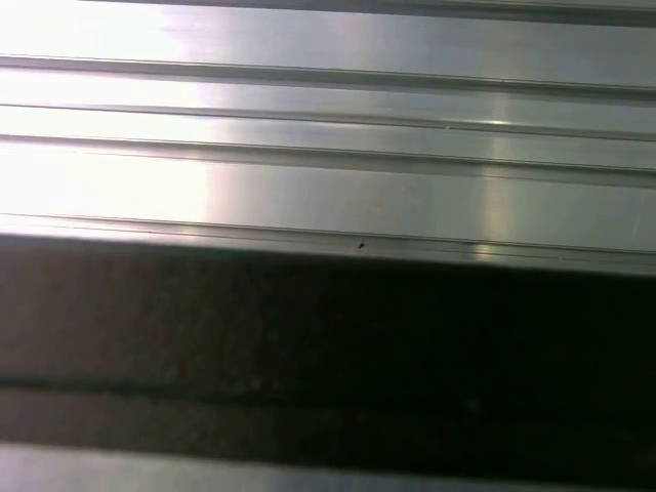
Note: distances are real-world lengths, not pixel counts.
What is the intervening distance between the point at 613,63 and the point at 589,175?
0.054 m

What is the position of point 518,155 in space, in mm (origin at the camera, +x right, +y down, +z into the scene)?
(94, -47, 198)

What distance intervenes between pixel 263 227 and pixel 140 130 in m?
0.079

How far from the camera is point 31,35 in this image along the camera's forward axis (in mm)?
202

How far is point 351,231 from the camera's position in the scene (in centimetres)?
20.4

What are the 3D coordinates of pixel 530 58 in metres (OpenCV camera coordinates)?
(0.099, -0.094, 0.196)

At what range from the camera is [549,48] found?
0.641 feet

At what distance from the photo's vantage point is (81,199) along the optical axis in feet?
0.685

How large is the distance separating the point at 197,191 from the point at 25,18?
0.122 metres

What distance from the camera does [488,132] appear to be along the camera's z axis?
0.651 feet

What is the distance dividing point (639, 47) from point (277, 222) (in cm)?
19.4

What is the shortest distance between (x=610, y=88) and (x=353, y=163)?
12.8 centimetres

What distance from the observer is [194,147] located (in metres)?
0.206

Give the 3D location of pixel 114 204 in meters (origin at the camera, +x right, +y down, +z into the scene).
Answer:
(-0.109, -0.024, 0.208)

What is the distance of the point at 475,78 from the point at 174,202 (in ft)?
0.530

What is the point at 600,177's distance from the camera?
0.645 ft

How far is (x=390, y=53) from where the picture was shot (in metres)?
0.199

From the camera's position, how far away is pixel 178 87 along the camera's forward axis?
20.3 centimetres
